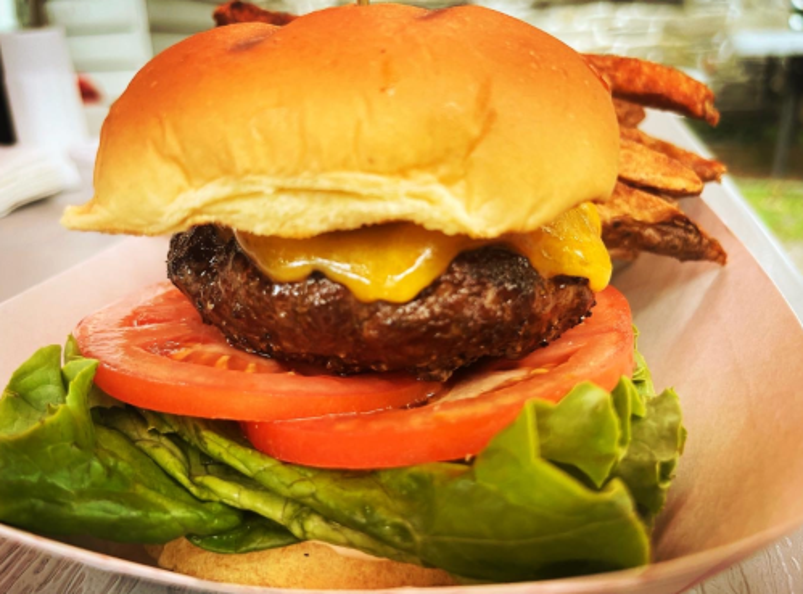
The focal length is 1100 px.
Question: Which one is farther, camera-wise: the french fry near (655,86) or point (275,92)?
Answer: the french fry near (655,86)

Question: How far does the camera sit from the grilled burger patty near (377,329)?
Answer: 23.6 centimetres

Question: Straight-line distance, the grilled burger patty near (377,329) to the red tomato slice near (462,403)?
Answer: 2.5 centimetres

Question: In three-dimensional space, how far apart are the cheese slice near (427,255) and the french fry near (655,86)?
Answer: 14.9 centimetres

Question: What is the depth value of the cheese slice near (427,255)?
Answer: 23.5 centimetres

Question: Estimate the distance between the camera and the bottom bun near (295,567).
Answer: 24.7 centimetres

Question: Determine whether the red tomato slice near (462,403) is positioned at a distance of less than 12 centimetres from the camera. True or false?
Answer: false

